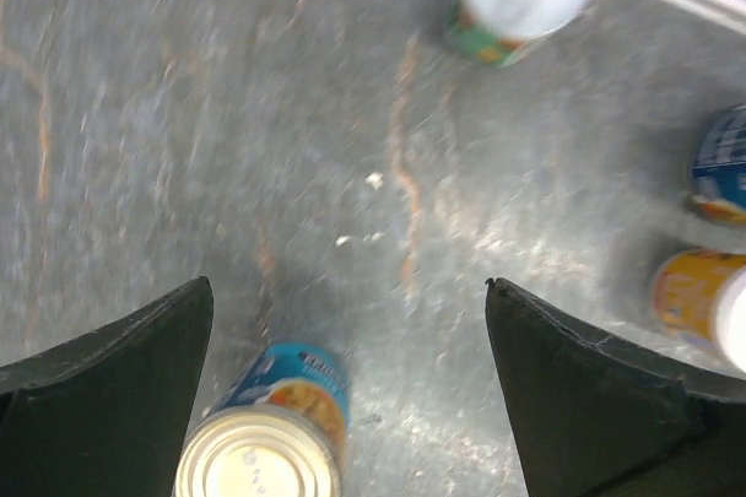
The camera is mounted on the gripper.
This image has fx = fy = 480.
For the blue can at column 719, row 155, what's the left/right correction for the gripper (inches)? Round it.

Right by 9 in.

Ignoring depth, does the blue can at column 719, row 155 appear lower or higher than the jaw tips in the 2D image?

Higher.

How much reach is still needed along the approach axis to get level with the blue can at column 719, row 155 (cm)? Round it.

~14 cm.

